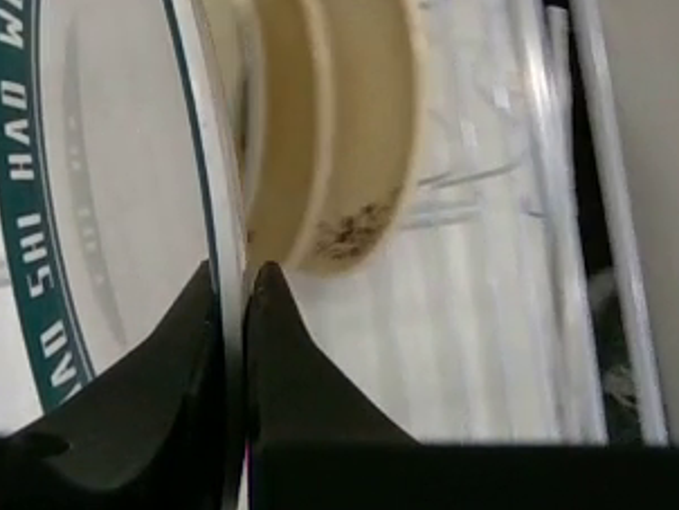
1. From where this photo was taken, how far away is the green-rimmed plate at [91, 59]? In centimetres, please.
That's 20.0 cm.
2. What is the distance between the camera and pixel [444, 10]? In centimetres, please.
Estimated at 44.9 cm.
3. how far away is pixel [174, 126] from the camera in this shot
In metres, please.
Estimated at 0.176 m.
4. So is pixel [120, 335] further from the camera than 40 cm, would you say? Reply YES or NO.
NO
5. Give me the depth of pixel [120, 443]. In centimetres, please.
Somewhere near 7.5 cm.
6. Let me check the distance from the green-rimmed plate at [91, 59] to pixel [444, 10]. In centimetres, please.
It comes to 28.4 cm.
